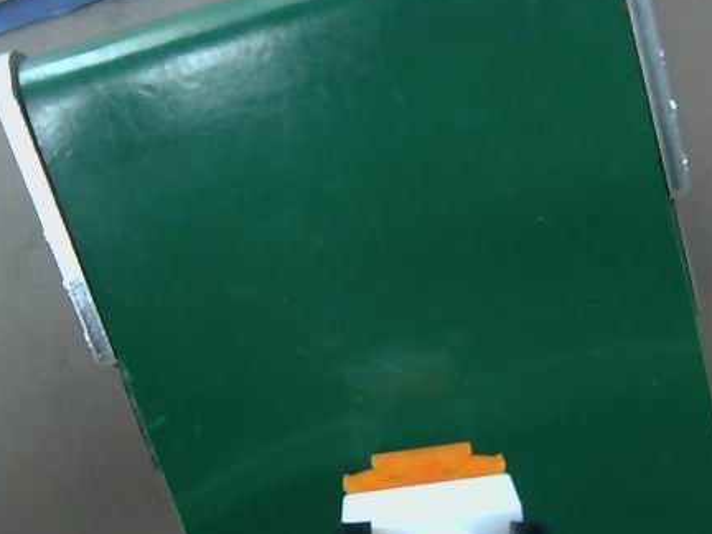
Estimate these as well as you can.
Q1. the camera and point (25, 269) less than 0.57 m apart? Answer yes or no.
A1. Yes.

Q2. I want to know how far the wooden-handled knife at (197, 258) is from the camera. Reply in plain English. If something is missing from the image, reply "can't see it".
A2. can't see it

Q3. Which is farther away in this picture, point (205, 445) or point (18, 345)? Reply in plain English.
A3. Between point (205, 445) and point (18, 345), the greater distance from the camera belongs to point (18, 345).

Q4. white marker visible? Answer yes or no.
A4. No.

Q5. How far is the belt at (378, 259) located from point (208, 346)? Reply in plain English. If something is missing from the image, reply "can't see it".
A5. The straight-line distance between the belt at (378, 259) and point (208, 346) is 0.050 m.

